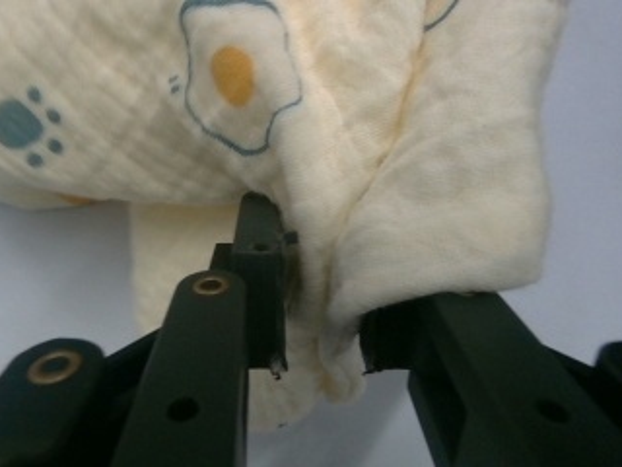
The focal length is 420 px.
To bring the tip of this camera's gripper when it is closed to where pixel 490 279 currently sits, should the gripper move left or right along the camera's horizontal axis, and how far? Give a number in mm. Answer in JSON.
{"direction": "right", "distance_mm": 29}

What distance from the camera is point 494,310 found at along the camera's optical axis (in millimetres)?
73

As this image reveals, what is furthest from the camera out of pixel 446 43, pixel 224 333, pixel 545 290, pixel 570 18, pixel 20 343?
pixel 570 18

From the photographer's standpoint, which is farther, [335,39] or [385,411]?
[385,411]

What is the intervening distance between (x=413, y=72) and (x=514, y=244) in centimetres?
4.0

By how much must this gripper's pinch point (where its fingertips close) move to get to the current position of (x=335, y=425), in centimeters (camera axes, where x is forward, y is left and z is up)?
(1.9, -0.5, -5.3)

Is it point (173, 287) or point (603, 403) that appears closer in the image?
point (603, 403)

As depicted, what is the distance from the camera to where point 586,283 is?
0.163m

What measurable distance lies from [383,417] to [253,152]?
94mm

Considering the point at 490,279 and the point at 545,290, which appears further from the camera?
the point at 545,290

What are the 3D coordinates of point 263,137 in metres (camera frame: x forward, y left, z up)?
(0.093, 0.011, 0.021)

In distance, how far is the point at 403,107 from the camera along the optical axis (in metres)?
0.089

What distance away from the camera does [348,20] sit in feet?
0.295

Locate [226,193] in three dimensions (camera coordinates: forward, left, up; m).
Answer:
(0.109, 0.022, 0.010)

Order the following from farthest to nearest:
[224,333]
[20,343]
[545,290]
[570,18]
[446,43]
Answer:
1. [570,18]
2. [545,290]
3. [20,343]
4. [446,43]
5. [224,333]

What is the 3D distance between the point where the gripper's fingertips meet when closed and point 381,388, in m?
0.054

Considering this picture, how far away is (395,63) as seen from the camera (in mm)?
89

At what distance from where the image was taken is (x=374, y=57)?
89 mm

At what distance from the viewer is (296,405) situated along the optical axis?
0.115m

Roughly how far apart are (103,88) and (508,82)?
84 millimetres

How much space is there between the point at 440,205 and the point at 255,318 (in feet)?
0.133

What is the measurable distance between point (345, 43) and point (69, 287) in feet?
0.362

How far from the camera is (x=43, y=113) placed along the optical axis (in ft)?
0.299

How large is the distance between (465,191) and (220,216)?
7.4cm

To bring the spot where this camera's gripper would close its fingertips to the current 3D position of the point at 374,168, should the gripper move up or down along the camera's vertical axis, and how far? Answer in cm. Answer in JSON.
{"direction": "up", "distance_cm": 2.1}

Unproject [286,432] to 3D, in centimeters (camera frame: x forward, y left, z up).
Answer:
(12.7, 0.8, -6.0)

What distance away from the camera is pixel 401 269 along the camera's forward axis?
7.7cm
